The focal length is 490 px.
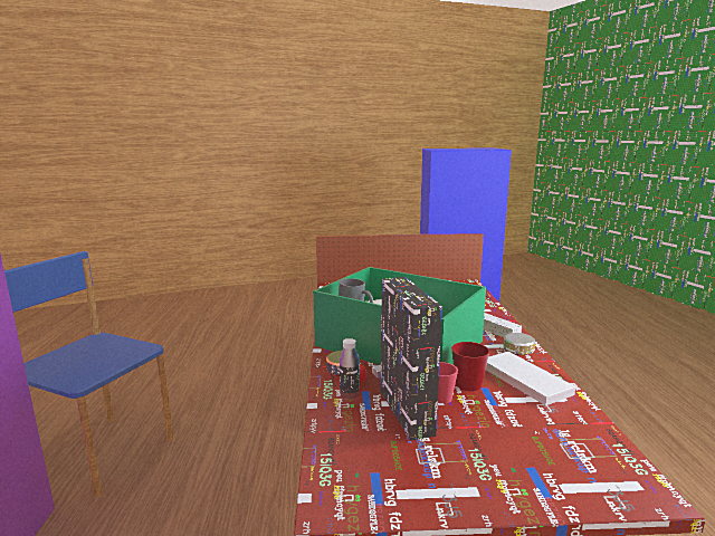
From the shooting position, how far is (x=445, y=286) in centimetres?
147.3

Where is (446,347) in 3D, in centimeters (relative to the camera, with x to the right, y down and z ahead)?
(22.1, 19.9, 120.9)

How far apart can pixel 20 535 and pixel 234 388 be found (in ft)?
3.812

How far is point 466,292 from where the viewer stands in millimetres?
1438

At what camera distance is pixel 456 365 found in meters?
1.171

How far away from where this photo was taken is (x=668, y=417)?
2.380m

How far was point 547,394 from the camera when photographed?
111.3 centimetres

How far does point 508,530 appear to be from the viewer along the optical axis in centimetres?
77.8

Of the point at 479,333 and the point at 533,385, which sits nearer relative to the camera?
the point at 533,385

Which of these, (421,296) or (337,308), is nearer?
(421,296)

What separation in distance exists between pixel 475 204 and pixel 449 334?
144.5 centimetres

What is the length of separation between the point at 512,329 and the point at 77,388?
1.540 m

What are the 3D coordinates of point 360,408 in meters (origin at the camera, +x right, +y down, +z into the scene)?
(0.006, 0.319, 1.106)

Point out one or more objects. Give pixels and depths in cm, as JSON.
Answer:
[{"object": "box", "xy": [530, 379], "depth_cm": 118.3}, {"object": "can", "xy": [518, 343], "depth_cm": 135.3}, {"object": "bottle", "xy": [349, 370], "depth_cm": 112.3}, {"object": "cup", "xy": [446, 382], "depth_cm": 109.8}]

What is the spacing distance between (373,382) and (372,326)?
0.150 meters

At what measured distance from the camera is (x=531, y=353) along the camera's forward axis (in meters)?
1.363

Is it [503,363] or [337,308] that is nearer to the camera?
[503,363]

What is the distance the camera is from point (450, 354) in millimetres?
1242
